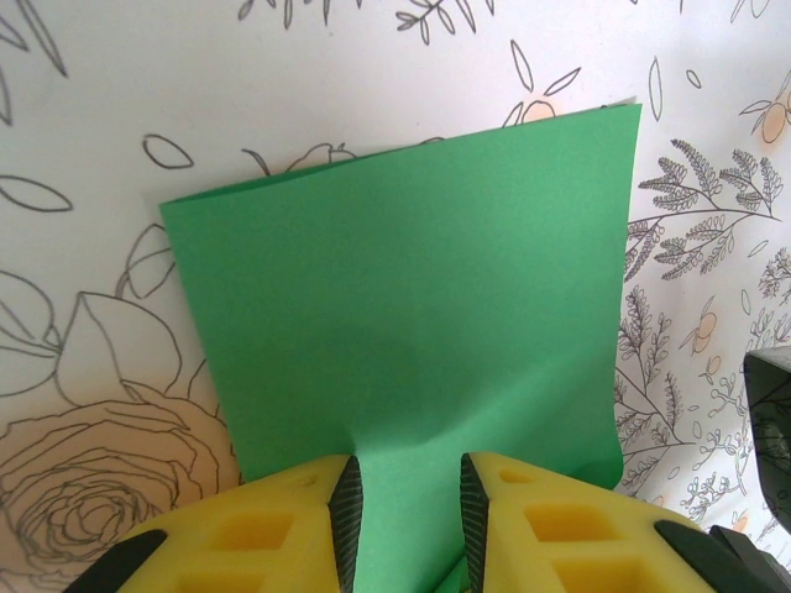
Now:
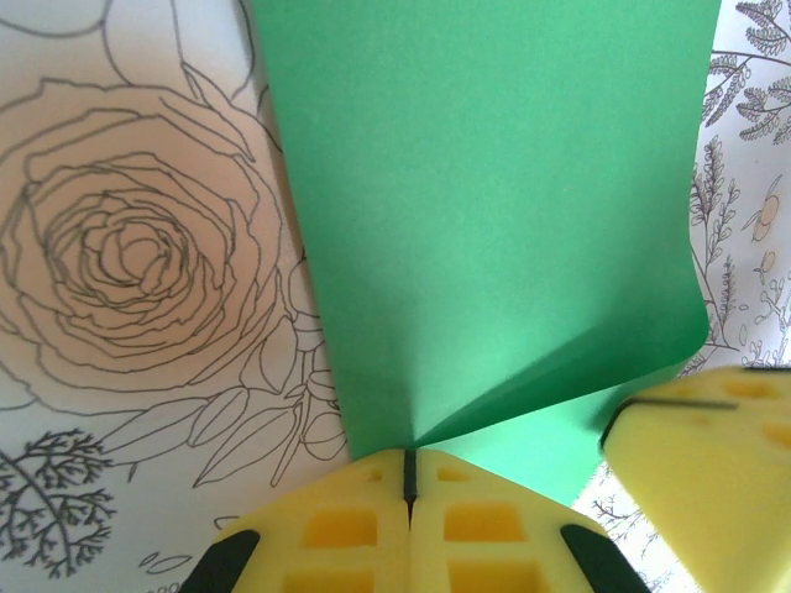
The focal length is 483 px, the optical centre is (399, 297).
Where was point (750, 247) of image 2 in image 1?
[692, 359]
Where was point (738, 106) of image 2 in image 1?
[656, 257]
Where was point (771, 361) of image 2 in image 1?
[734, 442]
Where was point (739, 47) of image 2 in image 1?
[649, 214]
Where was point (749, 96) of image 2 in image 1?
[666, 246]
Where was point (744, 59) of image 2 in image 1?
[655, 221]
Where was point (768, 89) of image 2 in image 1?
[685, 235]
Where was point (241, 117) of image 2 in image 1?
[174, 402]
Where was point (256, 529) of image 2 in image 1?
on the gripper
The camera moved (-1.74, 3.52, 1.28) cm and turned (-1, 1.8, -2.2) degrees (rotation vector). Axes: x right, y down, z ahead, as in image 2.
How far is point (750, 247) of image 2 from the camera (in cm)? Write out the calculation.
Same point in image 1: (692, 359)
Lens distortion: small
Corrected for the turn = (692, 359) rotated by (1, -1.8, 2.2) degrees = (669, 360)
Parallax in y = 360 - 247 = 113 px
Pixels from centre = 360 - 297 = 63 px
Depth = (focal length * move down - pixels from centre * move ahead) / parallax = (483 * 3.52 - 63 * 1.28) / 113 = (1700.16 - 80.64) / 113 = 1619.52 / 113 = 14.3 cm
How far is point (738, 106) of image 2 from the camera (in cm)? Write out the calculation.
Same point in image 1: (656, 257)
Lens distortion: small
Corrected for the turn = (656, 257) rotated by (1, -1.8, 2.2) degrees = (639, 259)
Parallax in y = 259 - 106 = 153 px
Pixels from centre = 259 - 297 = -38 px
Depth = (focal length * move down - pixels from centre * move ahead) / parallax = (483 * 3.52 - (-38) * 1.28) / 153 = (1700.16 - (-48.64)) / 153 = 1748.8 / 153 = 11.4 cm
